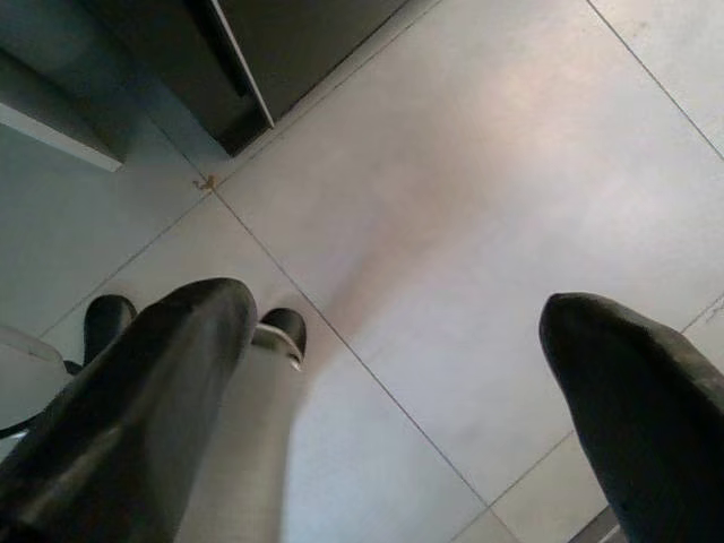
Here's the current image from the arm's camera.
[INFO] proximity winner point x=617, y=467 vs point x=697, y=54: point x=617, y=467
[INFO] depth of point x=216, y=326: 8 cm
[INFO] spatial distance point x=534, y=505 to point x=216, y=326: 70 cm
